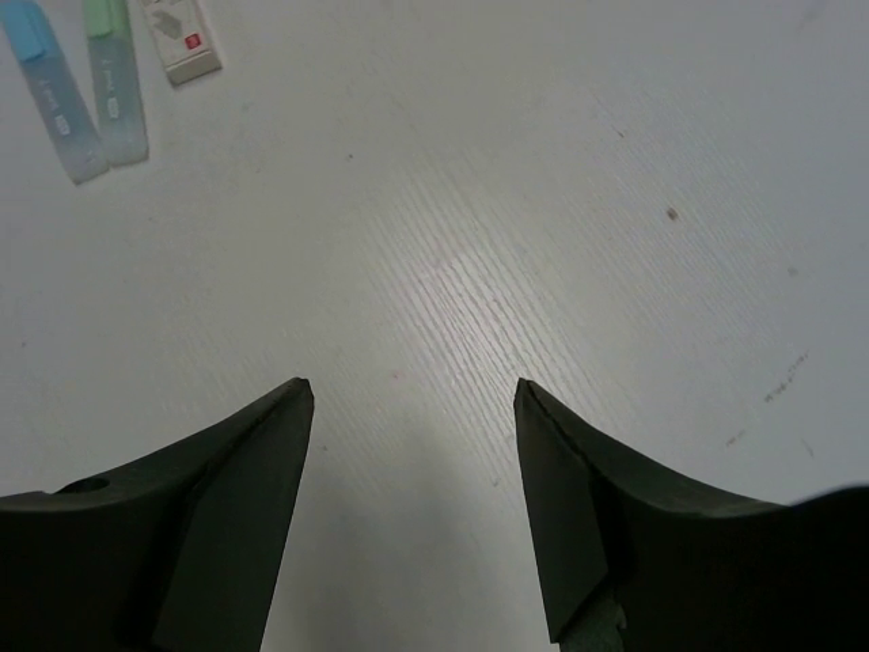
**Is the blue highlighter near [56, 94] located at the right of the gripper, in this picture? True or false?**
False.

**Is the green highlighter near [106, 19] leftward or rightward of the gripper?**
Left.

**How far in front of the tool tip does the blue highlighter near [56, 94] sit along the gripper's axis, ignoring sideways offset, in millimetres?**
219 millimetres.

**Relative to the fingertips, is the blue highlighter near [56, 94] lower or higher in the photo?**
Higher.

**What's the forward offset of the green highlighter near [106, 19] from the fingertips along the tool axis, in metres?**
0.269 metres.

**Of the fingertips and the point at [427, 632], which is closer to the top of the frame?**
The fingertips.

